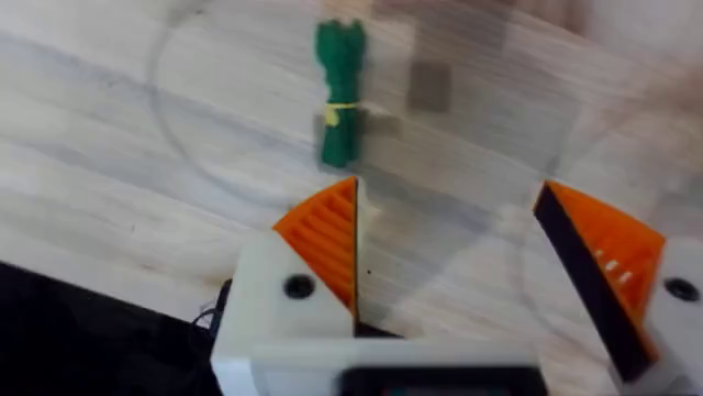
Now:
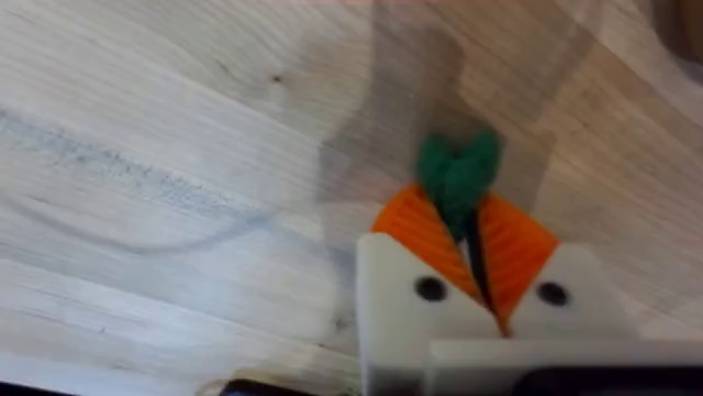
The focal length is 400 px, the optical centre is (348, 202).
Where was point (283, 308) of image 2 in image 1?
[245, 201]
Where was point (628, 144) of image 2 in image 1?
[427, 39]
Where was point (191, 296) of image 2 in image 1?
[186, 197]
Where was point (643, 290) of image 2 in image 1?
[502, 156]
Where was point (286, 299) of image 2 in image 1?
[245, 193]
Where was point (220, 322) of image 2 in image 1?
[207, 218]
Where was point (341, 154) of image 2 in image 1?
[253, 77]
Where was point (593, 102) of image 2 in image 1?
[391, 16]
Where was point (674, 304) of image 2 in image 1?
[536, 166]
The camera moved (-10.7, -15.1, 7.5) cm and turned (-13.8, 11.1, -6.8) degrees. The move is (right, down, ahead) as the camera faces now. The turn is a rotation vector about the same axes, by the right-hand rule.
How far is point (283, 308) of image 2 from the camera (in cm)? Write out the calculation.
Same point in image 1: (245, 201)
Lens distortion: small
With the camera's turn undone = (245, 201) rotated by (13.8, -11.1, 6.8) degrees = (158, 80)
Parallax in y = 80 − 308 = -228 px
Pixels from centre = 80 − 202 = -122 px
Depth = (focal length × move down − pixels from centre × move ahead) ÷ parallax = (400 × (-15.1) − (-122) × 7.5) ÷ (-228) = (-6040 − (-915)) ÷ (-228) = -5125 ÷ (-228) = 22.5 cm
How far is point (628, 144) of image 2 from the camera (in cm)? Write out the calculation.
Same point in image 1: (427, 39)
Lens distortion: small
With the camera's turn undone = (427, 39) rotated by (13.8, -11.1, 6.8) degrees = (381, -74)
Parallax in x = 381 − 628 = -247 px
Pixels from centre = 381 − 348 = 33 px
Depth = (focal length × move right − pixels from centre × move ahead) ÷ parallax = (400 × (-10.7) − 33 × 7.5) ÷ (-247) = (-4280 − 247.5) ÷ (-247) = -4527.5 ÷ (-247) = 18.3 cm
